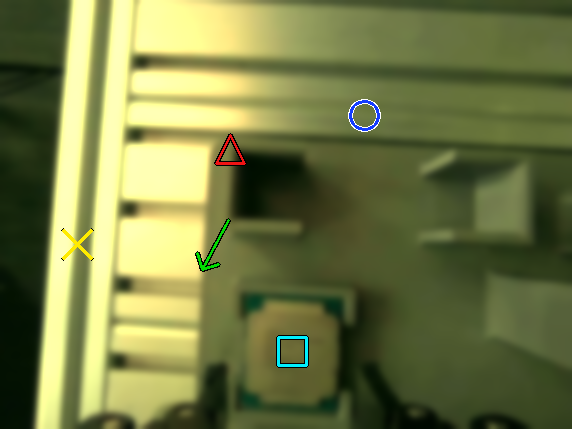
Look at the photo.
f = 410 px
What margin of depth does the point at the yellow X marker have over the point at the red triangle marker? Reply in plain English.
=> 4.3 cm, approximately.
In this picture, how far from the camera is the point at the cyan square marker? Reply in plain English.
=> About 18.8 cm from the camera.
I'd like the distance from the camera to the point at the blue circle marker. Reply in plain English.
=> The point at the blue circle marker sits about 21.7 cm away.
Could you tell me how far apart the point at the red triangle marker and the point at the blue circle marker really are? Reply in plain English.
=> I get 8.4 cm.
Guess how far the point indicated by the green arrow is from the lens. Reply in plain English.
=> Depth: 20.5 cm.
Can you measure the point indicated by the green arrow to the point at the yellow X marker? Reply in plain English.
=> Somewhere around 7.0 cm.
